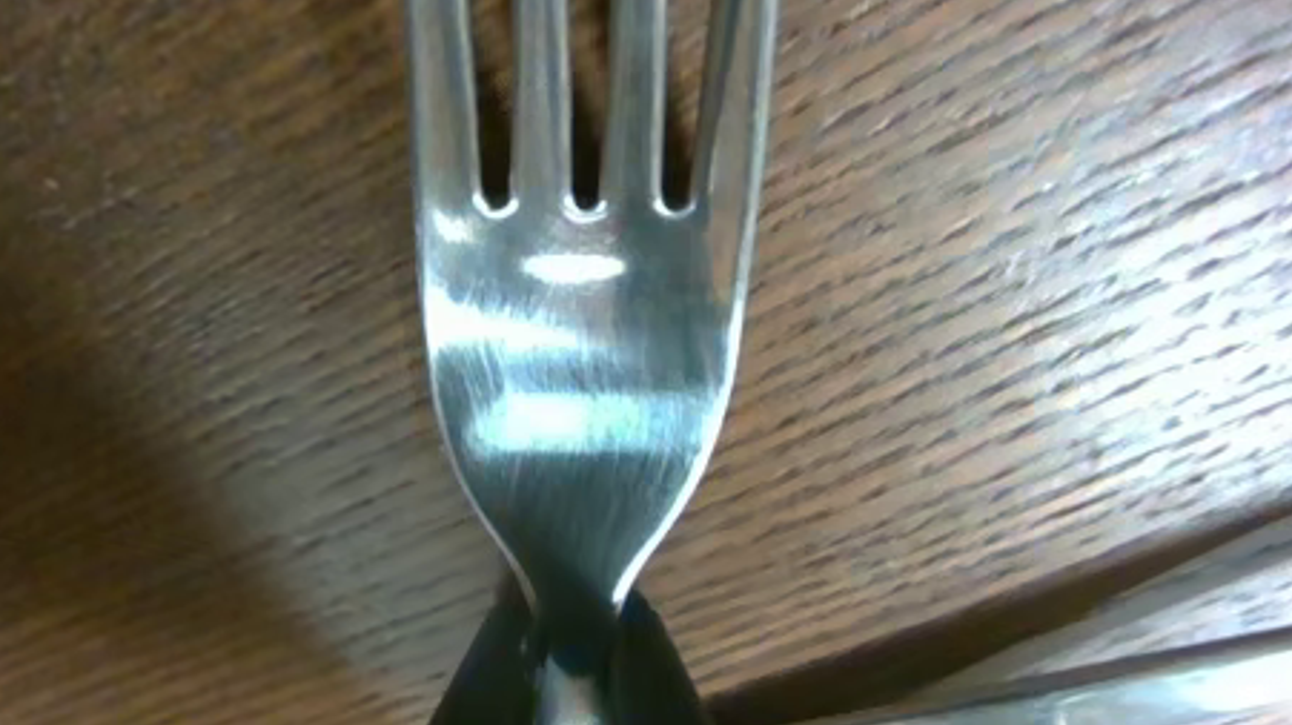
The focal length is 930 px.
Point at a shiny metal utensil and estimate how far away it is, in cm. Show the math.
Pixel: (585, 299)
Edge pixels: (425, 310), (740, 310)
Size in the image = 740 - 425 = 315 px
Actual size ≈ 2.6 cm
Depth = focal length · actual size / size in the image = 930 · 2.6 / 315 = 7.7 cm
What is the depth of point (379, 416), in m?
0.085
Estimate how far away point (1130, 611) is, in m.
0.091
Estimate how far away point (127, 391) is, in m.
0.084
